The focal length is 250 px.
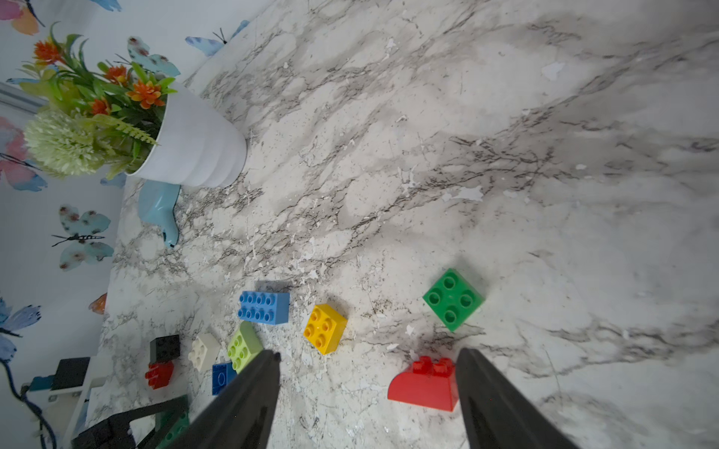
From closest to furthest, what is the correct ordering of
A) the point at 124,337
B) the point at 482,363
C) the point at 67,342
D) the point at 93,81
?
the point at 482,363, the point at 93,81, the point at 124,337, the point at 67,342

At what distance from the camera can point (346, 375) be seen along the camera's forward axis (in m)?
0.24

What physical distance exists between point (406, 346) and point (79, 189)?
0.86 m

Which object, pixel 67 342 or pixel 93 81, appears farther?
pixel 67 342

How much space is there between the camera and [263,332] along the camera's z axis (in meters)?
0.31

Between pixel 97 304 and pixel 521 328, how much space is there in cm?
91.3

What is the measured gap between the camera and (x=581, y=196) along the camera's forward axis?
0.18 meters

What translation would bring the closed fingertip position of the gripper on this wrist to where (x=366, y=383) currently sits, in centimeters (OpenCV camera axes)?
(0.4, 8.7, 13.7)

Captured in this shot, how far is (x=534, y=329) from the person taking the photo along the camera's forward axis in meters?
0.18

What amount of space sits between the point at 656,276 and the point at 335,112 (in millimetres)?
307

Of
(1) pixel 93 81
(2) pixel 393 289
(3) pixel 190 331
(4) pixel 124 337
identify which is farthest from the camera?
(4) pixel 124 337

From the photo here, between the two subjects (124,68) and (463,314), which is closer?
(463,314)

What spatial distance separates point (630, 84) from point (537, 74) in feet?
0.19

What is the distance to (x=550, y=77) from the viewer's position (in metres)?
0.20

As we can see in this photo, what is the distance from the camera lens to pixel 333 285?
26.9 centimetres

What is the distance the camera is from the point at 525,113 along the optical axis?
0.671 ft

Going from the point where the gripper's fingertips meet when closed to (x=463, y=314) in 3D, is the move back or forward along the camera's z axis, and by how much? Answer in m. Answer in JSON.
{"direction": "forward", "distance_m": 0.087}

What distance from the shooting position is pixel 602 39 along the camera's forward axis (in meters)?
0.19

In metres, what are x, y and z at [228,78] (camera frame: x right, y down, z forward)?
(-0.243, -0.248, 0.462)

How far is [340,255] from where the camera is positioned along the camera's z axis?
27.1cm

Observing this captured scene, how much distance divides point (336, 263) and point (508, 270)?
0.524ft

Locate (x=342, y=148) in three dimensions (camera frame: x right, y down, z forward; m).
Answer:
(-0.022, -0.082, 0.297)

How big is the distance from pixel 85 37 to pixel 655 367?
82.8cm

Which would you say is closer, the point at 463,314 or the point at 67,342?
the point at 463,314

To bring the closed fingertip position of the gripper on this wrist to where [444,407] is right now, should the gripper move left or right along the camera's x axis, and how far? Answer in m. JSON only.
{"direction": "right", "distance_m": 0.055}

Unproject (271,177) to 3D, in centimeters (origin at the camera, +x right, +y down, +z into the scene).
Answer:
(-12.5, -5.9, 35.3)

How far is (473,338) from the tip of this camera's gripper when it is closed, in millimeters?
135
